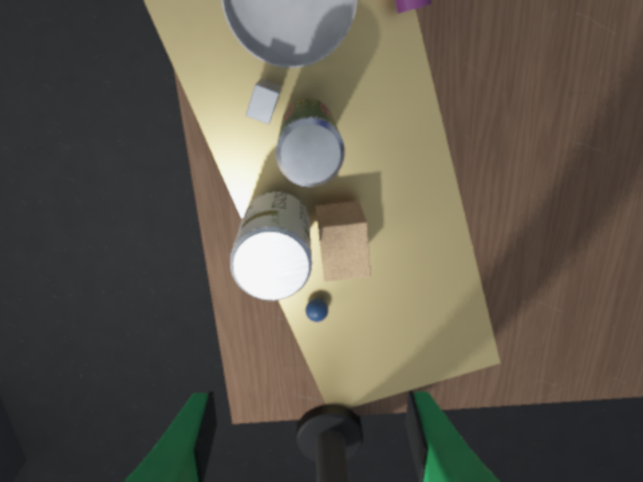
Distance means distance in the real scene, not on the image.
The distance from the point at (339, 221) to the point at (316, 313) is 12.9 cm.
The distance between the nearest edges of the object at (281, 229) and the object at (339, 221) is 0.8 cm.
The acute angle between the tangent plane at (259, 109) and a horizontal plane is 0°.
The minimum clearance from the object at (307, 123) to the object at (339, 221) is 6.1 cm.
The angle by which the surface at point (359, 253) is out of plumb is 90°.
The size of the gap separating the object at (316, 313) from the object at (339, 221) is 5.1 cm.
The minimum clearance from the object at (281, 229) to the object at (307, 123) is 4.9 cm.
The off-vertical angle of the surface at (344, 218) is 1°.
